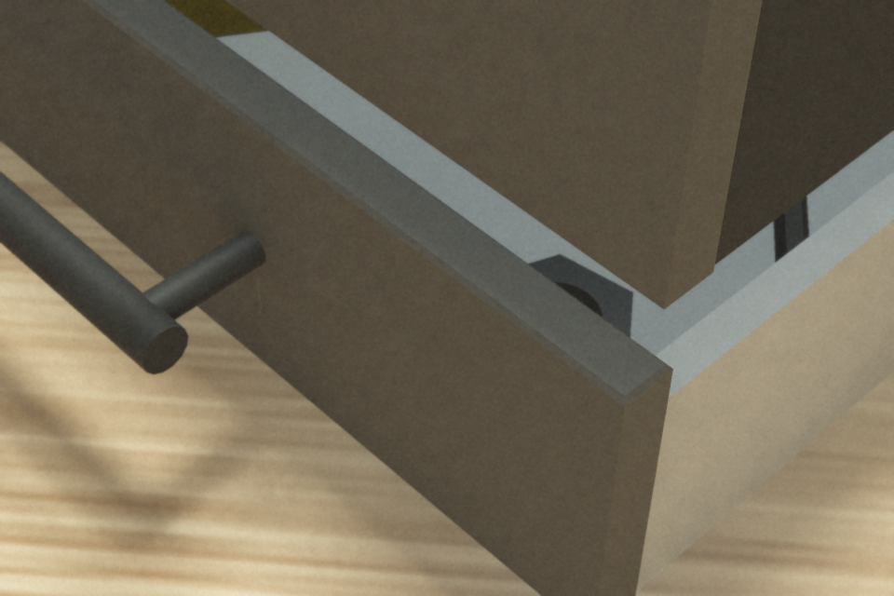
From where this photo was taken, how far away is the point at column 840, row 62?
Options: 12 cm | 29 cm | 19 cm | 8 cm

29 cm

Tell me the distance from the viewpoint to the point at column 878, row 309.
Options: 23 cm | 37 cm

37 cm

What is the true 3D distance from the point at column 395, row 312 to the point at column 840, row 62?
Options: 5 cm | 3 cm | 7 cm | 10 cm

10 cm

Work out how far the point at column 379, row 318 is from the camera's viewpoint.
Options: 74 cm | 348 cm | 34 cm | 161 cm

34 cm

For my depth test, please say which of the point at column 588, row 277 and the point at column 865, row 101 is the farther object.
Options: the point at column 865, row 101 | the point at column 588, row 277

the point at column 588, row 277

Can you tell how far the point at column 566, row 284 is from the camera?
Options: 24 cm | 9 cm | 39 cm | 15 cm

39 cm

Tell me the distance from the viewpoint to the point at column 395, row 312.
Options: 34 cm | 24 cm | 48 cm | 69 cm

34 cm

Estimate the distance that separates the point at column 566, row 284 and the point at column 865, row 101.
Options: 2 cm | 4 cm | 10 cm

10 cm

